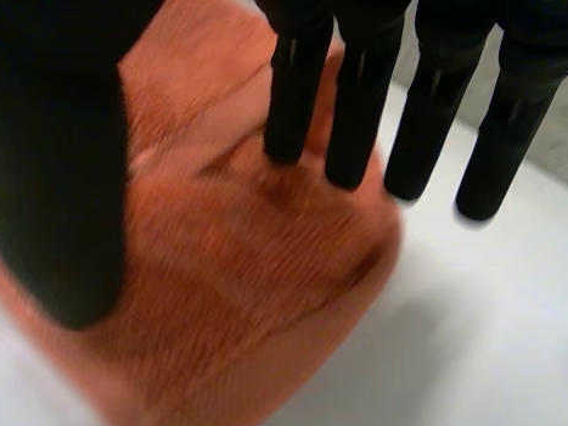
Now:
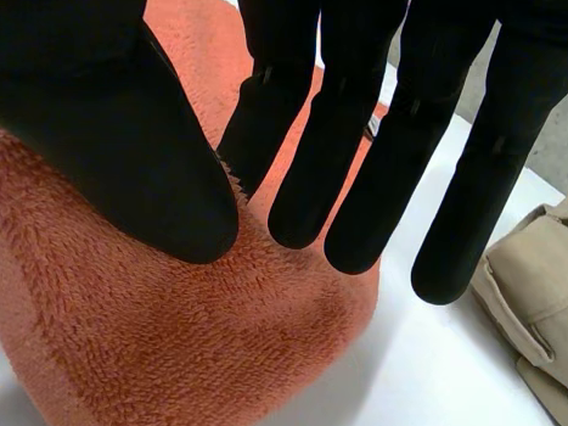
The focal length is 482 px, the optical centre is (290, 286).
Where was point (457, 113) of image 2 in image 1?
out of view
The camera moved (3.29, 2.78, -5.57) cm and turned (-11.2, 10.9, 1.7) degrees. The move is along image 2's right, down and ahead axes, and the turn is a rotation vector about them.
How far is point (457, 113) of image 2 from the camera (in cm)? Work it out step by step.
Same point in image 1: out of view, so can't triangulate
Depth by eye ≈ 56.7 cm
